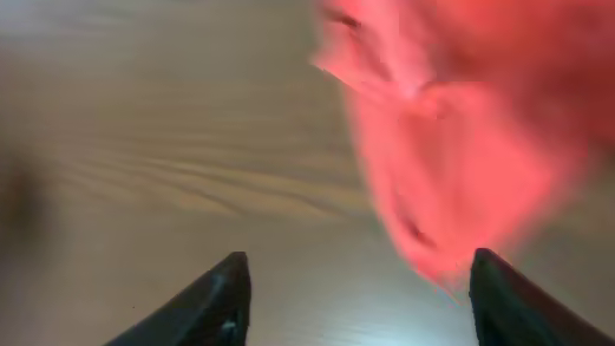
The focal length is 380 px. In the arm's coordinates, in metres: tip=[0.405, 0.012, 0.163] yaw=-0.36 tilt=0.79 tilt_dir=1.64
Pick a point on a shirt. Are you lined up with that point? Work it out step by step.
Shirt: pixel (479, 108)
Where the gripper would land, going straight down: (462, 262)
Offset right in the picture ≈ 0.020 m
Offset up in the picture ≈ 0.101 m
Picture right, in the arm's axes = (cos(yaw), sin(yaw)) = (cos(-0.36), sin(-0.36)) = (0.936, -0.352)
Picture up, in the arm's axes = (-sin(yaw), cos(yaw)) = (0.352, 0.936)
Move = offset right × picture right + offset up × picture up = 0.020 × (0.936, -0.352) + 0.101 × (0.352, 0.936) = (0.054, 0.087) m
Target = tip + move = (0.405, 0.012) + (0.054, 0.087) = (0.459, 0.099) m
Length of the move = √(0.054² + 0.087²) = 0.102 m
Lined up (within 0.02 m)? 0.102 ≥ 0.02, so no
